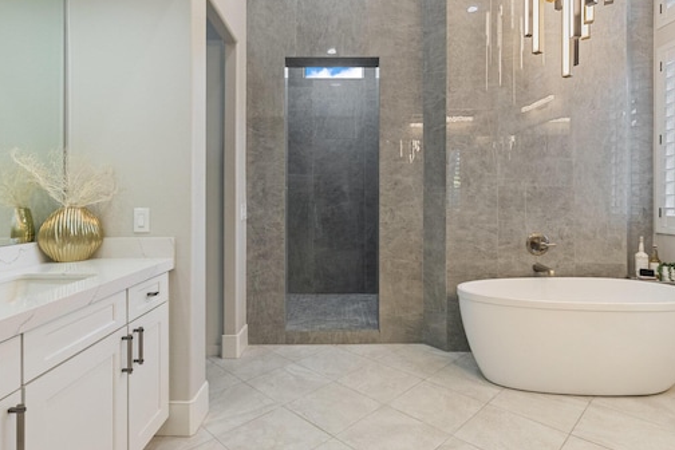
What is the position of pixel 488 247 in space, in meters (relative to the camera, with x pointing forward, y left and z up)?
(3.11, -1.18, -0.17)

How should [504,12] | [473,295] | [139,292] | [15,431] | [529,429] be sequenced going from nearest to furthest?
[15,431] → [139,292] → [529,429] → [473,295] → [504,12]

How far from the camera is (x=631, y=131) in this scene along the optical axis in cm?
321

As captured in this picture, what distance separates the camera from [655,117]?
3.16m

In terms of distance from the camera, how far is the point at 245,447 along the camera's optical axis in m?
1.91

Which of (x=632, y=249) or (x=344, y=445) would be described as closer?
(x=344, y=445)

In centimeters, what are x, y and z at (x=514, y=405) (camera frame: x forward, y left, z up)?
(233, -101, -103)

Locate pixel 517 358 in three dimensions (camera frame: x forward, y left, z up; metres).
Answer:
(2.46, -1.09, -0.81)

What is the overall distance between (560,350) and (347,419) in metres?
1.32

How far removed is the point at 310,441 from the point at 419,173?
6.94ft

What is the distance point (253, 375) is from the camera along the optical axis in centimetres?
268

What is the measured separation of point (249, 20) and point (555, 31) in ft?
8.15

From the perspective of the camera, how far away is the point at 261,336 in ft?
10.6

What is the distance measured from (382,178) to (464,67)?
1077 mm

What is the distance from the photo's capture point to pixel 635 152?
3231mm

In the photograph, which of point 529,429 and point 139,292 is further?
point 529,429

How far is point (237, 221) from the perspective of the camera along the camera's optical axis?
294cm

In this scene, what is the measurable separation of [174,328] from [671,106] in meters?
3.82

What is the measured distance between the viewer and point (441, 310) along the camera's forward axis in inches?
124

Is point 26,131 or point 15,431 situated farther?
point 26,131

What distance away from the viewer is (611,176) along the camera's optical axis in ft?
10.3

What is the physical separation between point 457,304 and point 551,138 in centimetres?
152

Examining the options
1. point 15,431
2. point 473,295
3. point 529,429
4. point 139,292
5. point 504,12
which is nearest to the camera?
point 15,431
